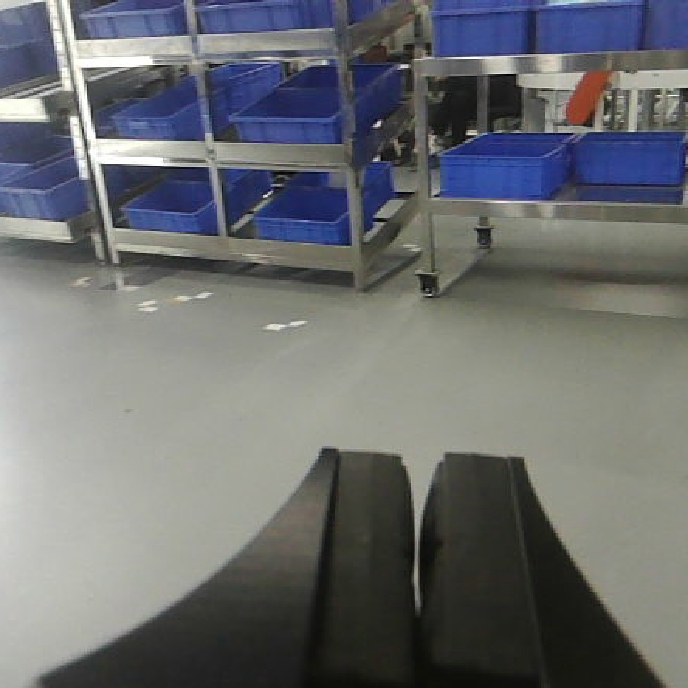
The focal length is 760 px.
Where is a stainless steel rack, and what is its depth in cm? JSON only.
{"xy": [196, 50], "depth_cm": 285.8}
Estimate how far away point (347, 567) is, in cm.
8.9
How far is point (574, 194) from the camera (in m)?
2.68
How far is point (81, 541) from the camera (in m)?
1.61
